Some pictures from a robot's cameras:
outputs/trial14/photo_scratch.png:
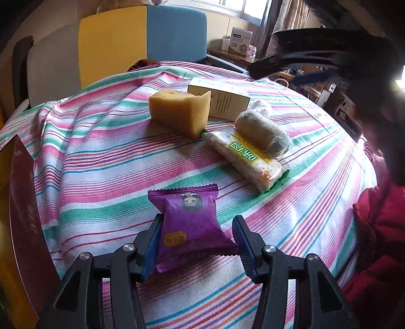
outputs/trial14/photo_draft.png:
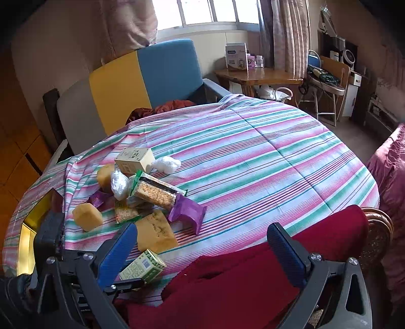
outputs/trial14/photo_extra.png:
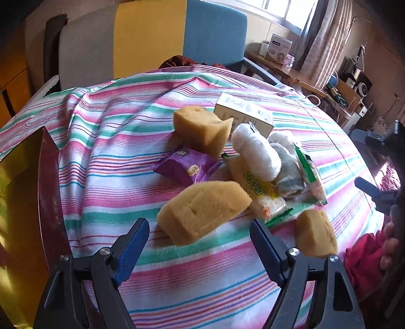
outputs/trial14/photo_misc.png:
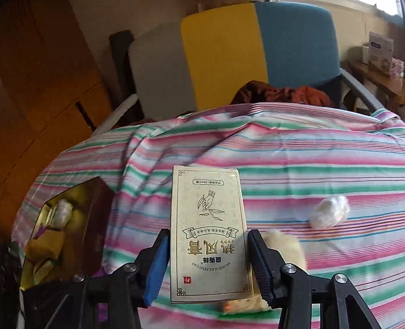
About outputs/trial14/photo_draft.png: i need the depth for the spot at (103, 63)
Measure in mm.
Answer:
781 millimetres.
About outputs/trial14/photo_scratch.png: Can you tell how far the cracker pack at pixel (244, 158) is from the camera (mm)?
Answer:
160 millimetres.
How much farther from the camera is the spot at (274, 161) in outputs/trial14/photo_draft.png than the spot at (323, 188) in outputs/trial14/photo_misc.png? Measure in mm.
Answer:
100 millimetres.
